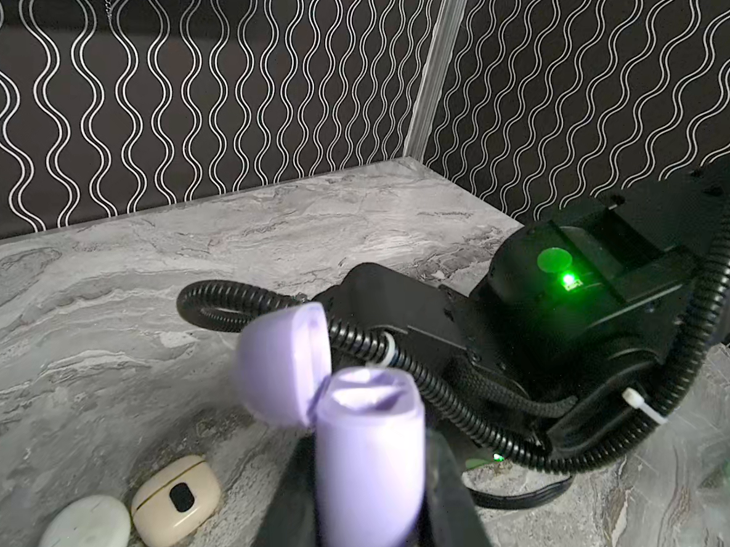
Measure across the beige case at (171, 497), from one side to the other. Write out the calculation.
Actual span ≈ 4.5 cm
Opposite edges: (155, 474), (194, 530)
Span in the image = sqrt((194 - 155)^2 + (530 - 474)^2) = 68 px
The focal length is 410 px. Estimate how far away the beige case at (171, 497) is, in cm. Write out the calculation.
Distance from the camera = focal length * actual span / span in the image = 410 * 4.5 / 68 = 27.1 cm
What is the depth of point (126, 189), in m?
0.586
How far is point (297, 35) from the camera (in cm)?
67.4
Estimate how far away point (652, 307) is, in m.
0.168
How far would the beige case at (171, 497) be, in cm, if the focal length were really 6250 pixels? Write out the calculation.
Distance from the camera = focal length * actual span / span in the image = 6250 * 4.5 / 68 = 413.6 cm
